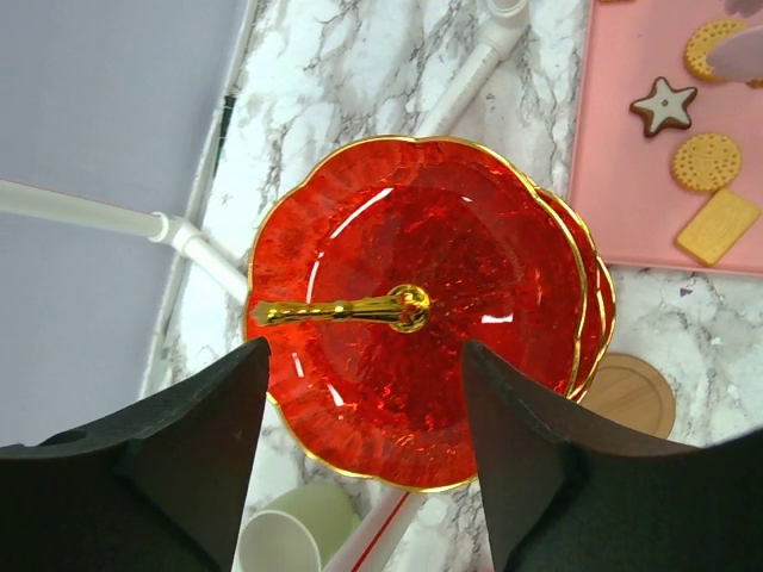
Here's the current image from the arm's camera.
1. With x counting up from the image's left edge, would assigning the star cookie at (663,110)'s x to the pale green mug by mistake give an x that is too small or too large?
too large
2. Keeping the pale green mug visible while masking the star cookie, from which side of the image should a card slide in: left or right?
right
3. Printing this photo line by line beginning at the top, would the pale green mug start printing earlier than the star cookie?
no
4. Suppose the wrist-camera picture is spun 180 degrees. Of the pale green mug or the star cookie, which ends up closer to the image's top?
the pale green mug
